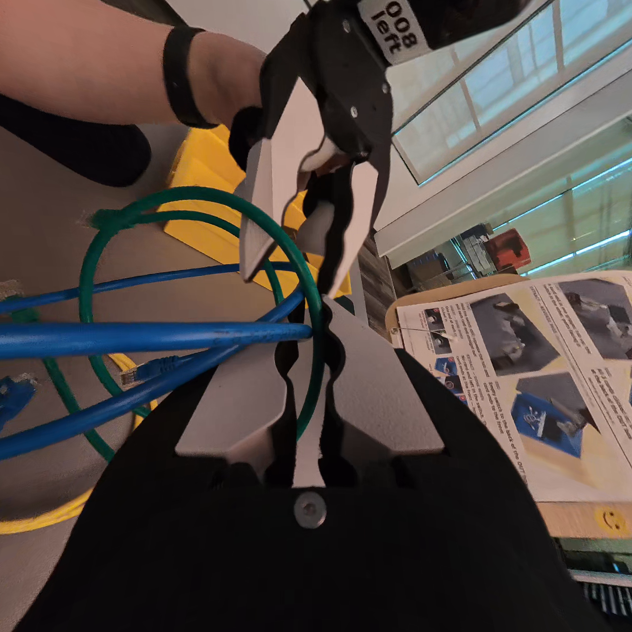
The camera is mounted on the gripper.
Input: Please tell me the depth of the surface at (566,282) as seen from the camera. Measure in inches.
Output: About 16.0 inches
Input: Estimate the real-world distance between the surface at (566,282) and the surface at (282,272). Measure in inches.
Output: About 16.6 inches
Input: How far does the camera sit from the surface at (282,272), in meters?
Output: About 0.421 meters
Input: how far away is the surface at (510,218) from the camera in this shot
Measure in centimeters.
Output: About 379.4 centimeters
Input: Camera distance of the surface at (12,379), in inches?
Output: About 7.8 inches
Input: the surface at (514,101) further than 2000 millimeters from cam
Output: Yes
